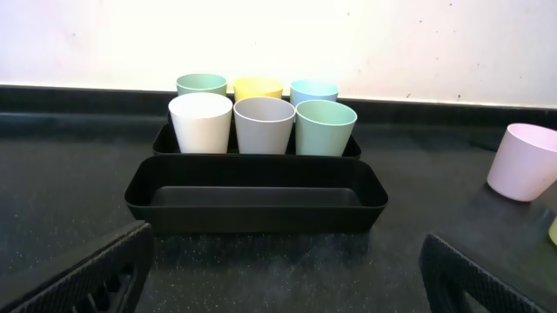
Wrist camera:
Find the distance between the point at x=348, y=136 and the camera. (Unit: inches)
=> 14.3 inches
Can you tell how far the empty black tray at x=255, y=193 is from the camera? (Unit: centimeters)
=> 34.6 centimeters
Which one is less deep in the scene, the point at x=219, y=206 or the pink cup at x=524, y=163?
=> the point at x=219, y=206
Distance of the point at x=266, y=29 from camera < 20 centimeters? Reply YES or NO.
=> NO
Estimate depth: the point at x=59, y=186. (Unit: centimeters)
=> 33.8 centimeters
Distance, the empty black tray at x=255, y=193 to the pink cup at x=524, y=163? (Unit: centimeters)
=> 34.2 centimeters
